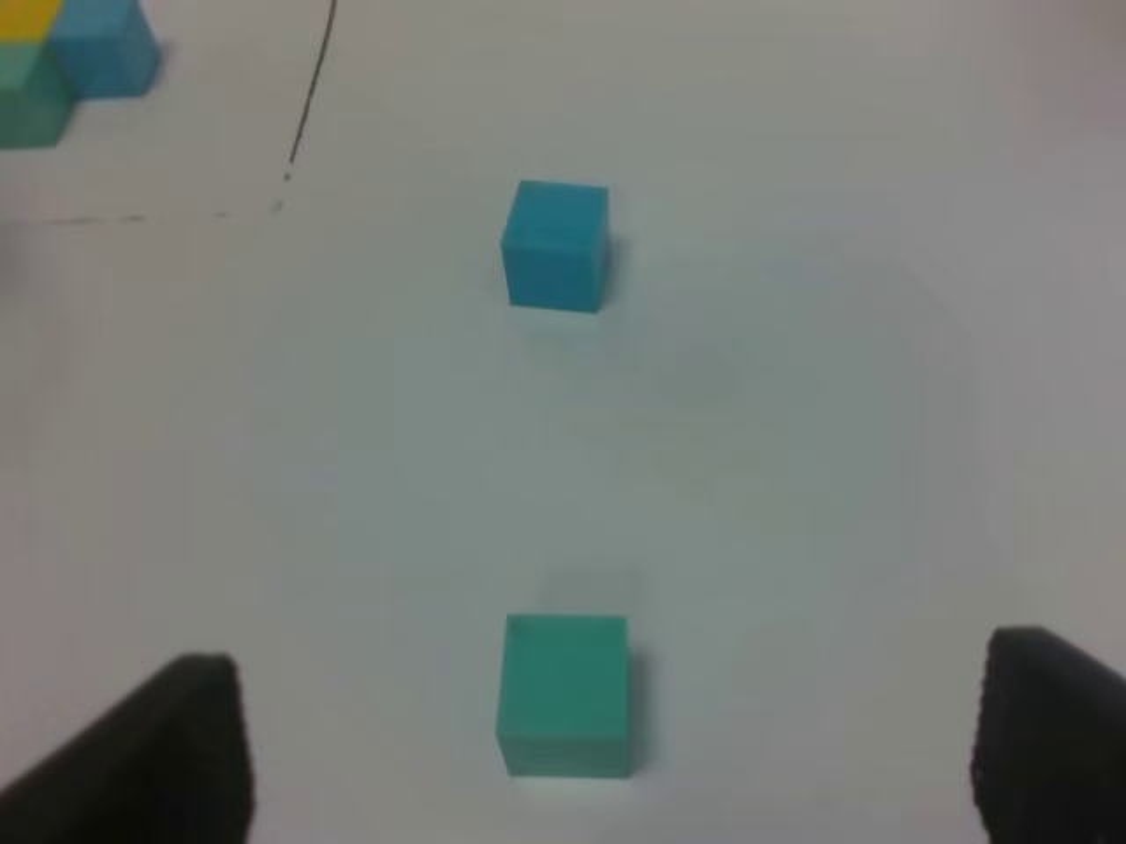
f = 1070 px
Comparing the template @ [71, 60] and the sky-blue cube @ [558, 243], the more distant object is the template.
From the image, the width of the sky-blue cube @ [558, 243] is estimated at 1.7 in.
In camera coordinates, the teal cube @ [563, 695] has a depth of 12.3 in.
